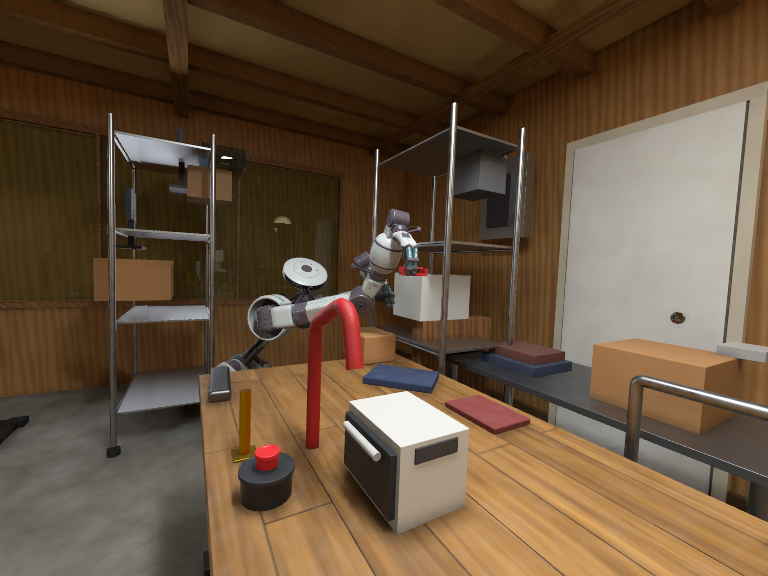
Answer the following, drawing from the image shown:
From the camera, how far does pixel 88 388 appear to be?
320.4 cm

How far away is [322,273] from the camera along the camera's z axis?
6.243ft

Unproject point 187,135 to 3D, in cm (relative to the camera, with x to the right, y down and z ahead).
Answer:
(-202.2, -156.9, 347.5)

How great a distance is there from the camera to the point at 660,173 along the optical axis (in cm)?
206.0

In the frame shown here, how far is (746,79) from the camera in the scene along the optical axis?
1848mm

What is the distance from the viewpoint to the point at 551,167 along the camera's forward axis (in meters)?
2.85

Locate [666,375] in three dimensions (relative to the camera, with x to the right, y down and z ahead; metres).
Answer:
(1.008, 0.312, 1.205)

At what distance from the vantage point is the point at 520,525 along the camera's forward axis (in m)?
0.63

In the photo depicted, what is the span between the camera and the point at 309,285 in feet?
5.91

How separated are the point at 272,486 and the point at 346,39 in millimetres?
2794

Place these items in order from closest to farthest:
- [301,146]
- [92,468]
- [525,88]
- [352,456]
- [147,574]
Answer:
[352,456] → [147,574] → [92,468] → [525,88] → [301,146]

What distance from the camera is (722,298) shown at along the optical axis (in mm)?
1818

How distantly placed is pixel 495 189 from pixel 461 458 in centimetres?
171.0

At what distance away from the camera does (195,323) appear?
11.909 ft

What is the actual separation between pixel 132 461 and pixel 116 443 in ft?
0.58

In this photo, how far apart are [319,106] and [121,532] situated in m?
3.70

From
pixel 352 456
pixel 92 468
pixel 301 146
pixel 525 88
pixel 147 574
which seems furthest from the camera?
pixel 301 146

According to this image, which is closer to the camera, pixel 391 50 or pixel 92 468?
pixel 92 468

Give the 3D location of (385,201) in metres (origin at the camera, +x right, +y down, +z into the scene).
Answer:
(0.021, -1.197, 4.673)

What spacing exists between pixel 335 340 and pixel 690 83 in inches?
156.24

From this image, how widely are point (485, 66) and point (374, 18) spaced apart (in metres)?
1.02

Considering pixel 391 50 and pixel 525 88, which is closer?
pixel 391 50
